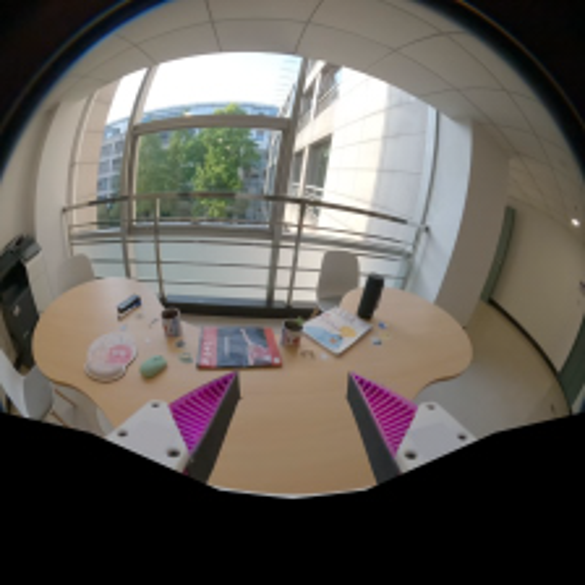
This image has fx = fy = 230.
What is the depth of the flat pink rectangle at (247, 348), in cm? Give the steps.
Physical size ~ 27.5 cm
Edges: (199, 348), (278, 348)
Apparent size = 278 - 199 = 79 px
Depth = focal length * physical size / apparent size = 230 * 27.5 / 79 = 80.1 cm
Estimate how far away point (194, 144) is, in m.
1.544
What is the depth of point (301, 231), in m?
1.972
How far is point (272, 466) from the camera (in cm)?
41.2
